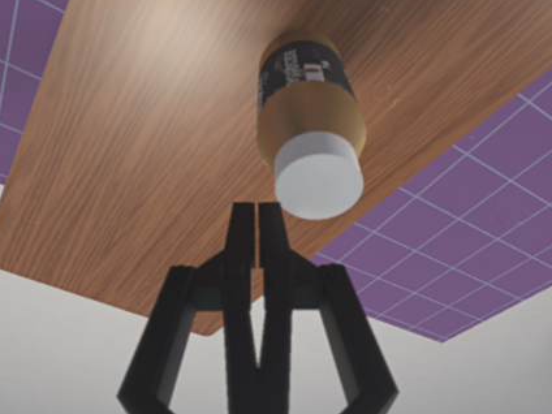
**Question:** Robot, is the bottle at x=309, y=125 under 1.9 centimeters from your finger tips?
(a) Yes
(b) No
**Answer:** b

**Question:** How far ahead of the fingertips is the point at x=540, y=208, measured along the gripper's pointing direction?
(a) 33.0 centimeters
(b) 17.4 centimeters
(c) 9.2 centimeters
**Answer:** c

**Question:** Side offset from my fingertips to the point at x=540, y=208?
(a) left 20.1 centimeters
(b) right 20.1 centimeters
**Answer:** b

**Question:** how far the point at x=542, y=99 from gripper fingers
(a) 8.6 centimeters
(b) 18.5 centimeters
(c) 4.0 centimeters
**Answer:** b

